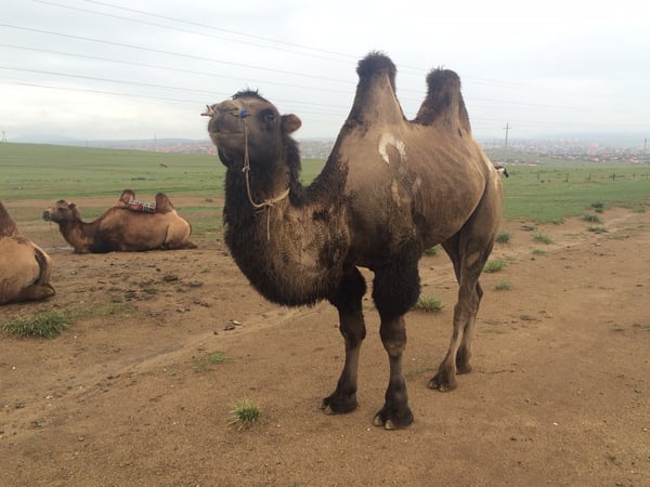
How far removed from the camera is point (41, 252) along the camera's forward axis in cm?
779

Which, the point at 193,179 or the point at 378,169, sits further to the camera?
the point at 193,179

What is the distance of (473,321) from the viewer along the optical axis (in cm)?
571

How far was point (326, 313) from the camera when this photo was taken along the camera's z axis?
7.64 meters

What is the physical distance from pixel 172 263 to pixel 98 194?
1696 cm

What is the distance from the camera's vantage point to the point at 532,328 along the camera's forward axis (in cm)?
690

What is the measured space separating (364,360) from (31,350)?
3.98m

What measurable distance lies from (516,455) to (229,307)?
16.3ft

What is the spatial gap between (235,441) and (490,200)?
11.7ft

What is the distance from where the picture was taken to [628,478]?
3.60m

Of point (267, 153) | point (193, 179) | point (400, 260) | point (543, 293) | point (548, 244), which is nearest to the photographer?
point (267, 153)

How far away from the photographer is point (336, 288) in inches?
164

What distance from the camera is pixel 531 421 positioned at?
4.42m

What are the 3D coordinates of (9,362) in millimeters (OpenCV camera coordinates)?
(-3584, 1346, 5633)

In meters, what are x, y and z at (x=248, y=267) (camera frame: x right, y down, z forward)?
(-0.57, 0.18, 3.71)

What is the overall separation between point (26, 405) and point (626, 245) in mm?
13764

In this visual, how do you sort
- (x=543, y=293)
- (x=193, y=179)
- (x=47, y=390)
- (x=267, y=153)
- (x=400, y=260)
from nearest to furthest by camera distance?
(x=267, y=153) → (x=400, y=260) → (x=47, y=390) → (x=543, y=293) → (x=193, y=179)

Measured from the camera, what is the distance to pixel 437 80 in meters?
5.50

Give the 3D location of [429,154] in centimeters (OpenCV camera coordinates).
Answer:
(98, -84, 468)

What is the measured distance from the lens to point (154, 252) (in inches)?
462

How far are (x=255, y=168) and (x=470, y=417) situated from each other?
2.96m

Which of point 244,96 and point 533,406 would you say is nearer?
point 244,96
